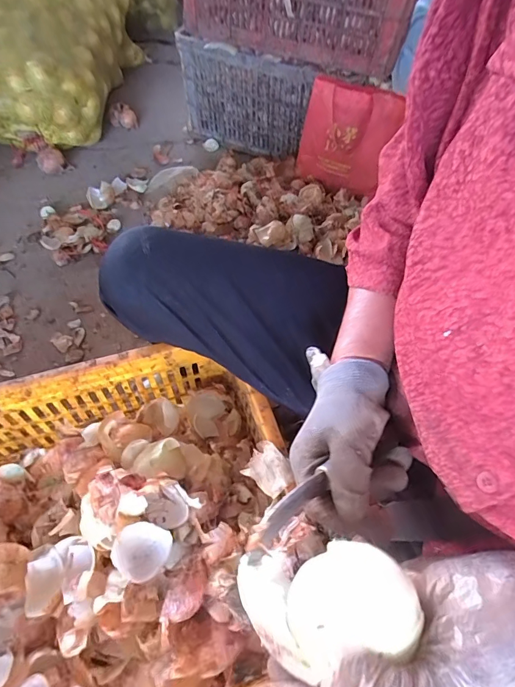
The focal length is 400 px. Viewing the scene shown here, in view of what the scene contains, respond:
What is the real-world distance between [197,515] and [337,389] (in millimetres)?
213

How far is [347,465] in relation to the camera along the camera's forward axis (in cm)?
27.7

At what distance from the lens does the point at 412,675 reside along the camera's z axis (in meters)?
0.199

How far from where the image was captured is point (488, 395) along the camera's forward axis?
22.1 cm

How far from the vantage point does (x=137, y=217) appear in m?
1.100

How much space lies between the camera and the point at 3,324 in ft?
2.766

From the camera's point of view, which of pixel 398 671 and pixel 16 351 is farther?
pixel 16 351

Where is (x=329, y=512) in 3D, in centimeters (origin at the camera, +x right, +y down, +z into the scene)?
(5.0, 11.7, 28.0)

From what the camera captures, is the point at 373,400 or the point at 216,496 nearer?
the point at 373,400

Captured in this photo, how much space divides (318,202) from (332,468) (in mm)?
818

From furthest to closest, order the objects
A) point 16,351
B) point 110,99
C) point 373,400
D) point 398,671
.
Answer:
1. point 110,99
2. point 16,351
3. point 373,400
4. point 398,671

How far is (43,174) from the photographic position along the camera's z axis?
1178 millimetres

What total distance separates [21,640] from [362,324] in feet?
1.576

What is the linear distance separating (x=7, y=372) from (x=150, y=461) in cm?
50.4

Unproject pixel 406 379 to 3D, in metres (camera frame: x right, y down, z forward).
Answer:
(0.111, 0.027, 0.303)

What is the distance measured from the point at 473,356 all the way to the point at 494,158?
0.341ft

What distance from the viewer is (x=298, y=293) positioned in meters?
0.452

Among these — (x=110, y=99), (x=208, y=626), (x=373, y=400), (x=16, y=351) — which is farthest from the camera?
(x=110, y=99)

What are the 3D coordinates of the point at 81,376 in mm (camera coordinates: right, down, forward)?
(-201, 38, 461)

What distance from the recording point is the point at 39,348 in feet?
2.692

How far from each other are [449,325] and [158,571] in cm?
34.9

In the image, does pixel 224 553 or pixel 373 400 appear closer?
pixel 373 400

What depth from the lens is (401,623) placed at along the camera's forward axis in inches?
8.53
